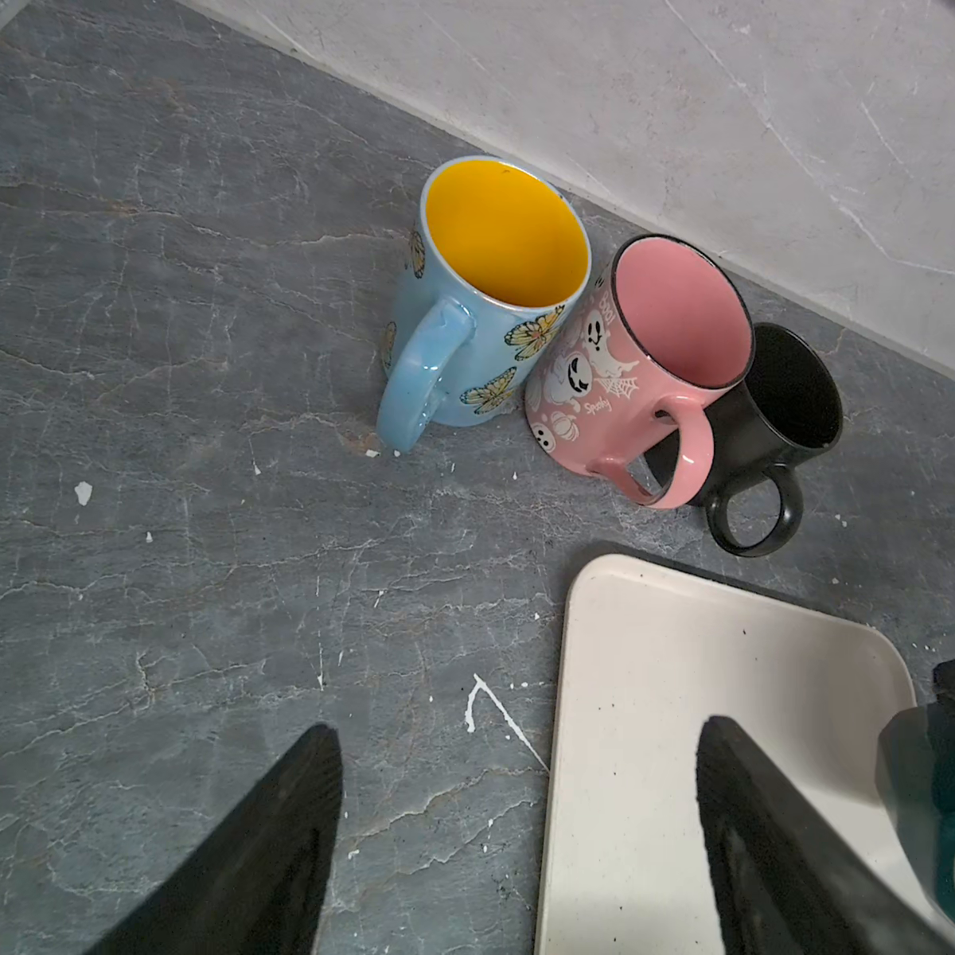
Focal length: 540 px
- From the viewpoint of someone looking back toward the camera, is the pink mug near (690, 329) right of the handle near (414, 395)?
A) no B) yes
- A)
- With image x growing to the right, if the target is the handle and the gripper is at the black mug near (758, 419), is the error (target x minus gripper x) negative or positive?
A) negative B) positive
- A)
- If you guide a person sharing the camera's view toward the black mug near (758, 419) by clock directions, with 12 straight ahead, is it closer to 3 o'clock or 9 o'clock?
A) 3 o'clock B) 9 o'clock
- A)
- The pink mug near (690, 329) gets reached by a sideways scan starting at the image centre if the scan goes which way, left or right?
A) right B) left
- A)
